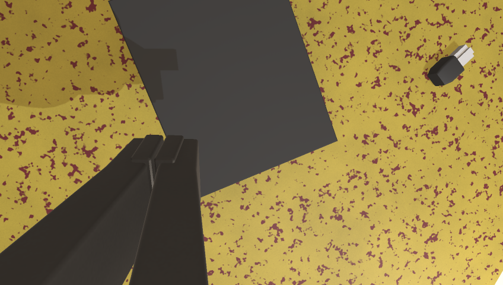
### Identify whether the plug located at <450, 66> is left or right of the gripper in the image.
right

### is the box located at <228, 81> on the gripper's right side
Yes.

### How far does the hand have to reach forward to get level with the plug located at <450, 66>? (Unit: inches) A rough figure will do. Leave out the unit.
6

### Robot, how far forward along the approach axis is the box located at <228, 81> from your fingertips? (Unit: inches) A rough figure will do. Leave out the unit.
4

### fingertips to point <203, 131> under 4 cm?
No.

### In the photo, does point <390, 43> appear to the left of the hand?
No.

